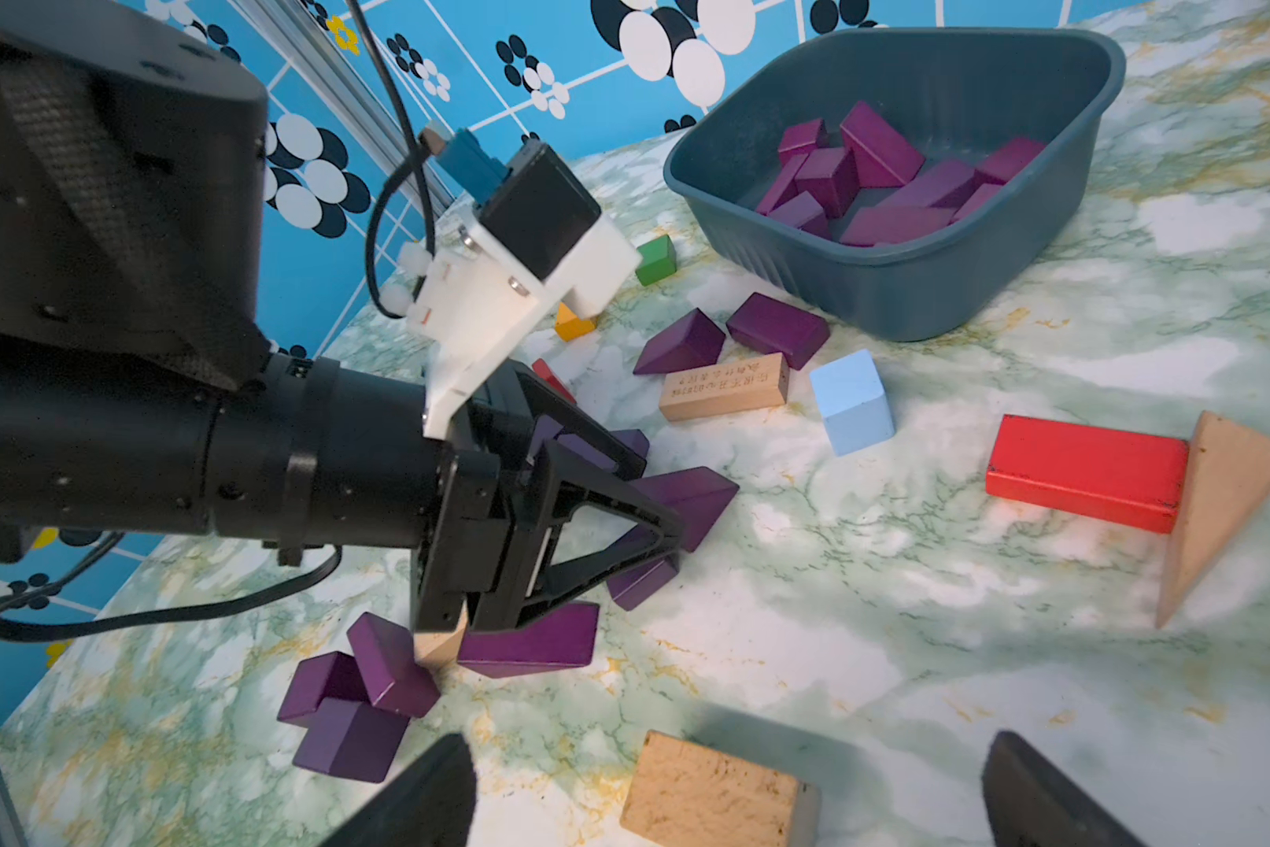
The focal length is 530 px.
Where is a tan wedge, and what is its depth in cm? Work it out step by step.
Pixel: (1221, 505)
Endpoints: (1173, 617), (1252, 429)
Apparent span = sqrt((1252 - 1173)^2 + (617 - 429)^2) = 204 px
Real span ≈ 6.2 cm
Distance = focal length * real span / apparent span = 530 * 6.2 / 204 = 16.1 cm
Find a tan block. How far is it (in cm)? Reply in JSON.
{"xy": [717, 810], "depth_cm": 16.7}
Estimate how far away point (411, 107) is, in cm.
66.7
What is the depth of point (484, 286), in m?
0.171
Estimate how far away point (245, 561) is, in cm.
42.2
